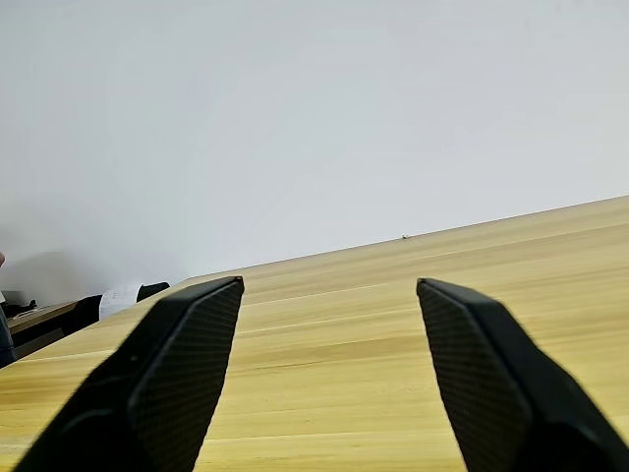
Q: Check the photo: how much farther is pixel (259, 259) than the plain white wall near (295, 117), in inches? Digits only.
A: 5.3
Q: Depth reading at pixel (597, 383), in inches? Digits only.
A: 8.3
Q: Estimate the distance between the camera and pixel (333, 53). Report lengths in inches. Digits only.
A: 28.3
Q: Is distance camera to pixel (278, 426) smaller than 4 inches?
A: no
Q: What is the distance between pixel (597, 383) and the plain white wall near (295, 117), measured point to point, in inches? Digits only.
A: 30.3
Q: Checking: how far is pixel (371, 123) from my camera right now, in inches? Digits only.
A: 29.8
